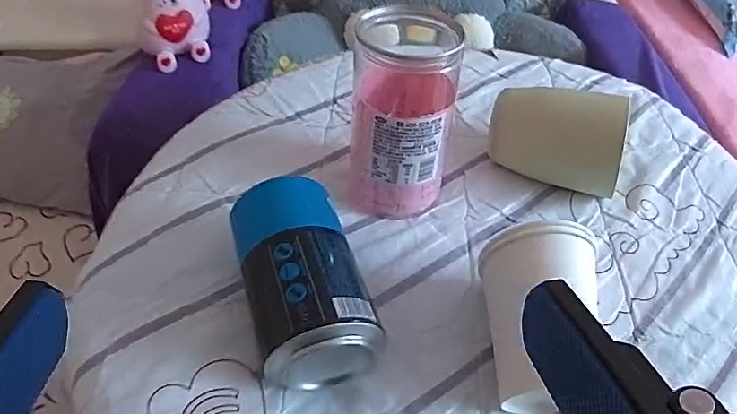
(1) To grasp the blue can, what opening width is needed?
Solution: To fit around the blue can, the fingers should spread 6.0 cm.
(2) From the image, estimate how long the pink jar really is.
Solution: At full length, the pink jar measures close to 14.4 cm.
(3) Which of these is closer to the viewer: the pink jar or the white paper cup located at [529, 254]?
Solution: Comparing the pink jar and the white paper cup located at [529, 254], the smaller distance from the camera belongs to the white paper cup.
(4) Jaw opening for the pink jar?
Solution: In reality, the pink jar is 6.2 cm wide.
